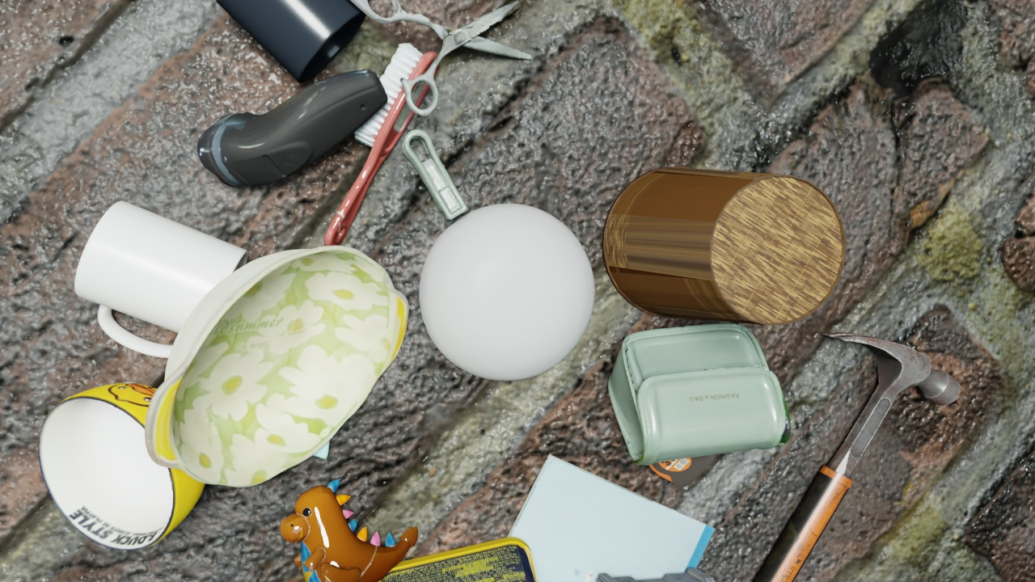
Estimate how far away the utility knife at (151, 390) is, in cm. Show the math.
Edge pixels: (110, 391), (326, 459)
Actual size across the view: about 17.7 cm
Size in the image = sqrt((326 - 110)^2 + (459 - 391)^2) = 226 px
Focal length: about 740 px
Depth = focal length * actual size / size in the image = 740 * 17.7 / 226 = 58.0 cm
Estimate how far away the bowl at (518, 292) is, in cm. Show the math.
Edge pixels: (506, 203), (506, 381)
Actual size across the view: about 14.5 cm
Size in the image = 381 - 203 = 178 px
Depth = focal length * actual size / size in the image = 740 * 14.5 / 178 = 60.3 cm
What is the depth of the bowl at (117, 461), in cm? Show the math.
Edge pixels: (76, 393), (154, 542)
Actual size across the view: about 12.2 cm
Size in the image = sqrt((154 - 76)^2 + (542 - 393)^2) = 168 px
Depth = focal length * actual size / size in the image = 740 * 12.2 / 168 = 53.7 cm
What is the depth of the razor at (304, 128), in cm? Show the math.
Edge pixels: (203, 165), (387, 97)
Actual size across the view: about 14.4 cm
Size in the image = sqrt((387 - 203)^2 + (165 - 97)^2) = 196 px
Depth = focal length * actual size / size in the image = 740 * 14.4 / 196 = 54.4 cm
